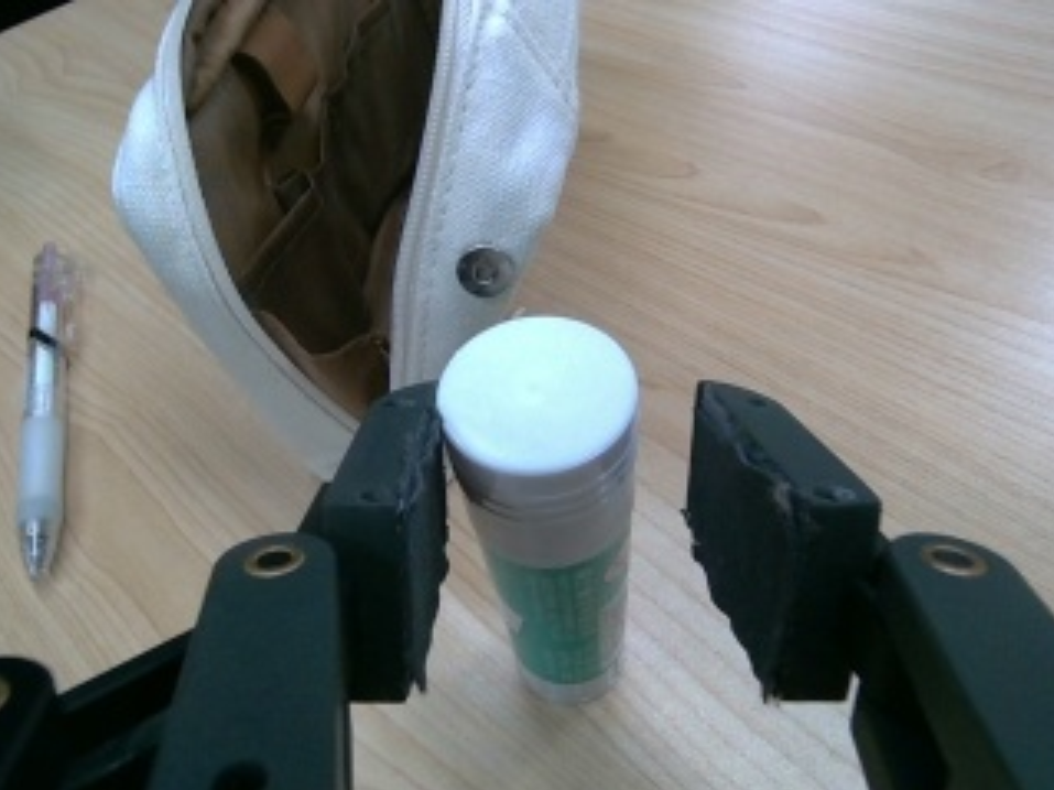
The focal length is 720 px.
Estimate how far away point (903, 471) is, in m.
0.183
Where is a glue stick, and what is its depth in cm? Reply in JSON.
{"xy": [546, 497], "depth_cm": 8.6}
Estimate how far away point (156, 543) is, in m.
0.196
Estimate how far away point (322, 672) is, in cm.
5.6
